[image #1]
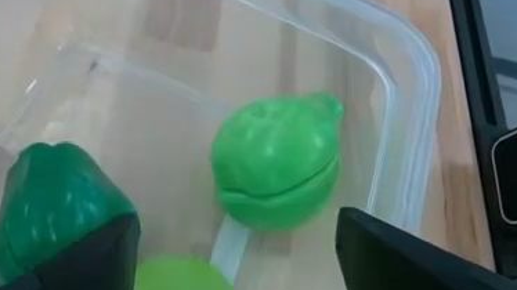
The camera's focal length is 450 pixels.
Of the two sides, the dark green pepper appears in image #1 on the left.
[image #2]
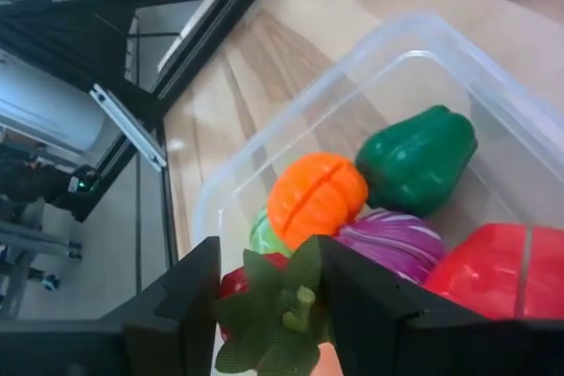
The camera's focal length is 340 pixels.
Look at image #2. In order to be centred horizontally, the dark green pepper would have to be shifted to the left.
